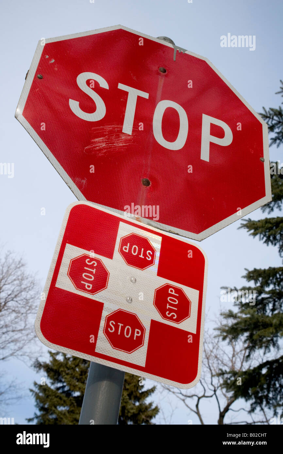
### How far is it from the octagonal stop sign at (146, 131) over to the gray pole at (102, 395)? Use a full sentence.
Measured in 3D, the distance from the octagonal stop sign at (146, 131) to the gray pole at (102, 395) is 2.2 feet.

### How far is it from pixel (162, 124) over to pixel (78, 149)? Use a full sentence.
Measured in 3D, the distance from pixel (162, 124) to pixel (78, 149) is 0.8 feet.

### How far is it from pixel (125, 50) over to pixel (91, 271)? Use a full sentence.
Measured in 3D, the distance from pixel (125, 50) to pixel (91, 271) is 2.3 feet.

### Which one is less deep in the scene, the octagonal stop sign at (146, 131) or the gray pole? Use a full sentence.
Comparing the octagonal stop sign at (146, 131) with the gray pole, the nearer to the camera is the gray pole.

